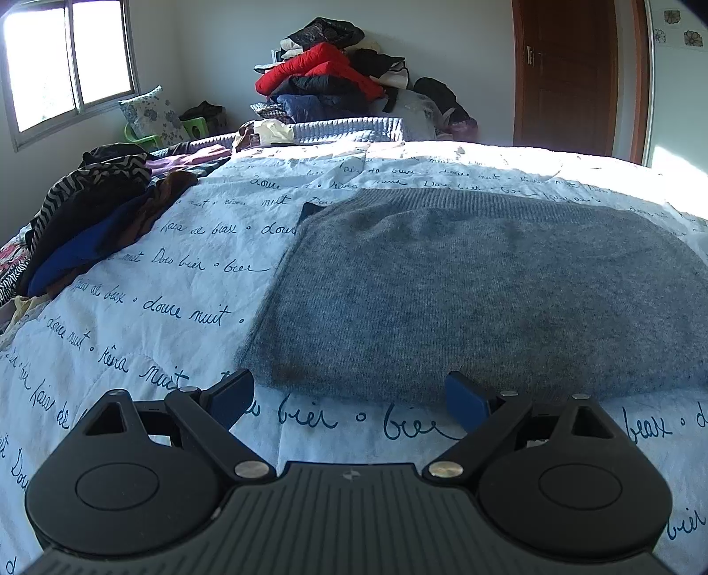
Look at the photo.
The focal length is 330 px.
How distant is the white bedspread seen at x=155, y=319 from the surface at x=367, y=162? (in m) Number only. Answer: 0.41
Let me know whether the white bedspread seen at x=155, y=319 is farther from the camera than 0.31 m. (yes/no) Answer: no
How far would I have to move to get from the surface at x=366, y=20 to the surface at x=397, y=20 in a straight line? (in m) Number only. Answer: 0.21
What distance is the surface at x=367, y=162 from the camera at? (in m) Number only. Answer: 0.51
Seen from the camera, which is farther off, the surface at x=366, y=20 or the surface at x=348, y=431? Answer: surface at x=366, y=20
